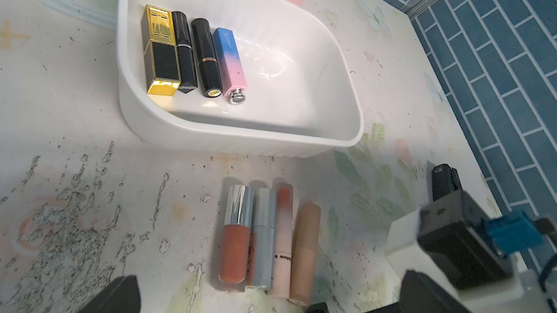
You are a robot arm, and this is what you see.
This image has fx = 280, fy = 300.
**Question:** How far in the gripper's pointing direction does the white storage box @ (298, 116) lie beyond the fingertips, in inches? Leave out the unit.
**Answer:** 9.8

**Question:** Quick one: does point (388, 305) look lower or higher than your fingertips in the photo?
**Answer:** Lower.

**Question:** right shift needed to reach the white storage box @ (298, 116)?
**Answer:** Yes.

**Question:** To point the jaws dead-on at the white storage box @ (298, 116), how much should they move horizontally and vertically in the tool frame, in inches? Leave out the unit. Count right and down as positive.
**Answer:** (1.5, 2.6)

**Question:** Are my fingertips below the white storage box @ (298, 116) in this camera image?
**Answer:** Yes.

